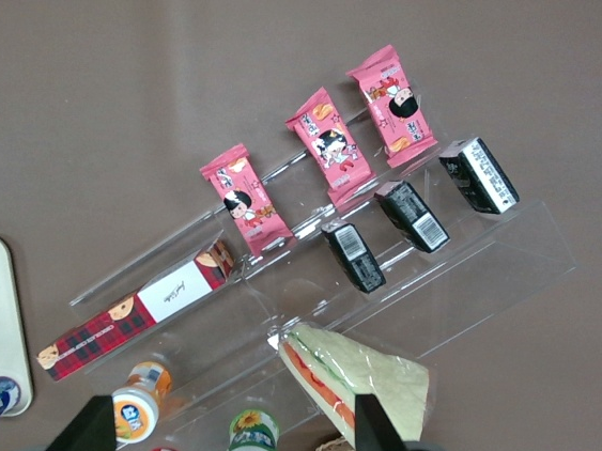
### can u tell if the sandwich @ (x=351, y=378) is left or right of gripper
right

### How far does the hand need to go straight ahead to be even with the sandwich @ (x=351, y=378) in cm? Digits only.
19

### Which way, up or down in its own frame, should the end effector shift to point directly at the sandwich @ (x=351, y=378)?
down

